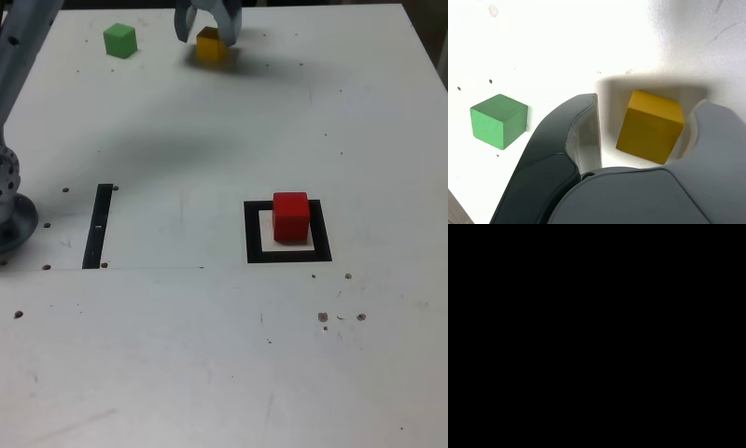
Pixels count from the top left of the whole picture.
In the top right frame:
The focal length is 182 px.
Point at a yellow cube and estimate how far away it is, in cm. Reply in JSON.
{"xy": [652, 128], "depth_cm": 13.1}
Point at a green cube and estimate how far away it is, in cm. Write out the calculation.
Location: (499, 121)
Edge pixels: (470, 108), (524, 131)
Size in pixels = sqrt((524 - 470)^2 + (131 - 108)^2) = 59 px
Real size ≈ 6.0 cm
Depth = focal length * real size / size in pixels = 182 * 6.0 / 59 = 18.5 cm
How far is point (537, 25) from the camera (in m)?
0.162
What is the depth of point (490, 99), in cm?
20.0
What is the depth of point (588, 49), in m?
0.158
